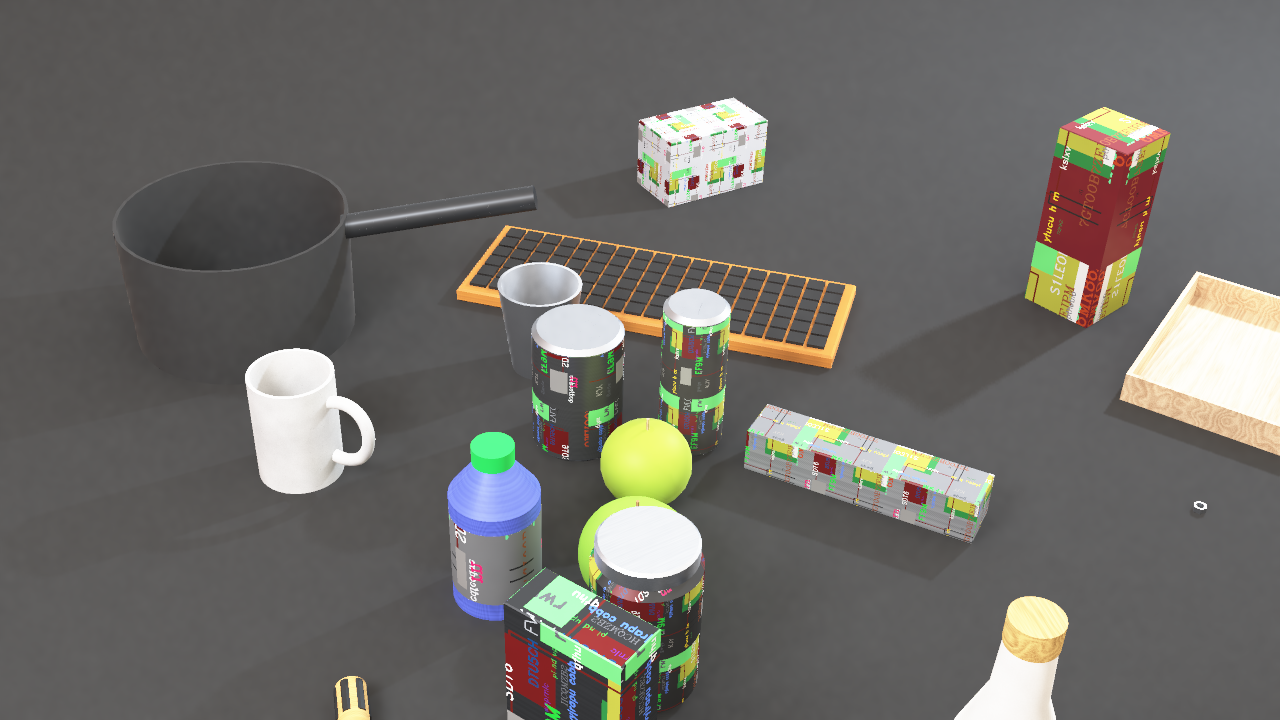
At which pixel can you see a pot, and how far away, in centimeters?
(252, 232), 141.1 centimeters

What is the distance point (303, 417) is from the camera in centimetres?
112.2

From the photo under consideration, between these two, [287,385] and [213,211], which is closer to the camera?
[287,385]

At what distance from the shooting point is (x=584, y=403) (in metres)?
1.166

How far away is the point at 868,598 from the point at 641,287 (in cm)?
43.0

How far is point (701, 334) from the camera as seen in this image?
1.141 meters

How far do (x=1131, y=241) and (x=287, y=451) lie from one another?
78.4 centimetres

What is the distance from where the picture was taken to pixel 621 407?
1202 mm

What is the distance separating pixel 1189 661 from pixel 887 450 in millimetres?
268

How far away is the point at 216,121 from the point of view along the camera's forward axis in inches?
66.94

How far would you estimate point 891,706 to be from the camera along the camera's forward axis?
0.996 m

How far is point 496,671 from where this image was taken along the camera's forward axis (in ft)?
3.322

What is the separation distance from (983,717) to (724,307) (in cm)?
45.8

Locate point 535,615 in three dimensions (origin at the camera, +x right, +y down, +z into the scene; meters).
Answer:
(-0.057, 0.139, 0.805)

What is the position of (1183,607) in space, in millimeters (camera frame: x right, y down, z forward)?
(398, 181, 1083)

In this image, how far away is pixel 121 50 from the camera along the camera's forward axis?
1.859 metres

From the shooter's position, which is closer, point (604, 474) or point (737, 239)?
point (604, 474)

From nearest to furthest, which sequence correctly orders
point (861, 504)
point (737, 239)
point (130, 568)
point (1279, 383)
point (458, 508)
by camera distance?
point (458, 508)
point (130, 568)
point (861, 504)
point (1279, 383)
point (737, 239)
